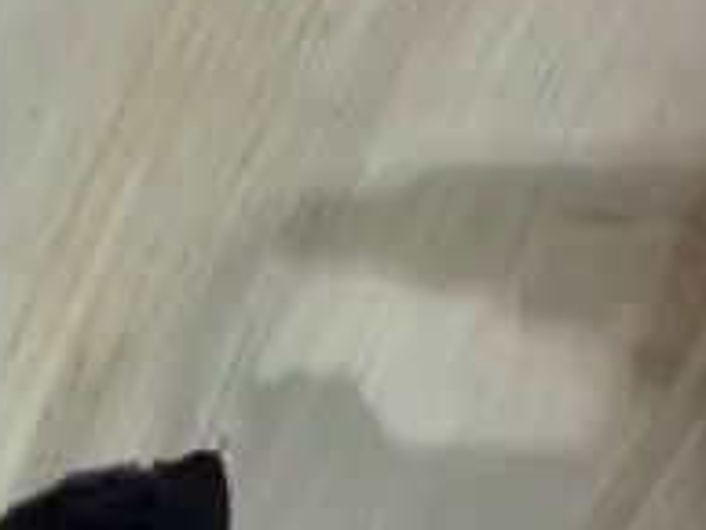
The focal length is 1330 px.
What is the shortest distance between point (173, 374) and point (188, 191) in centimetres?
4.8

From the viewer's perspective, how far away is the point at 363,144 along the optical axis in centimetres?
34.2

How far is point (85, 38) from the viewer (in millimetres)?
359

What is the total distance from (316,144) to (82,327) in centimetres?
8.0

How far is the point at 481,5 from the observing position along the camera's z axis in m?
0.34

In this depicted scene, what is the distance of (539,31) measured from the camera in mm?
334

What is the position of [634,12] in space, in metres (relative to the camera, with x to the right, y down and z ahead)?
(0.066, -0.059, 0.330)

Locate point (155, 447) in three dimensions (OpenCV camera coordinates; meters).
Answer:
(-0.053, 0.049, 0.350)

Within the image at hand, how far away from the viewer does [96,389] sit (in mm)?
355

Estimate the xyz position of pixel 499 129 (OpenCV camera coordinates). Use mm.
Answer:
(35, -33, 335)

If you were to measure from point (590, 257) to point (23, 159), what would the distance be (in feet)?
0.50

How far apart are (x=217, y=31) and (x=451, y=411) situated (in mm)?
115

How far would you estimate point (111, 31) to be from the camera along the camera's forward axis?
1.173ft

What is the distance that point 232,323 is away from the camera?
0.35 m

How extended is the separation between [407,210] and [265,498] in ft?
0.27

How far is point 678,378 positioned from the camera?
0.32m

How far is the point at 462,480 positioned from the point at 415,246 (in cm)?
6.0

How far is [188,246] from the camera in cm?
35.1
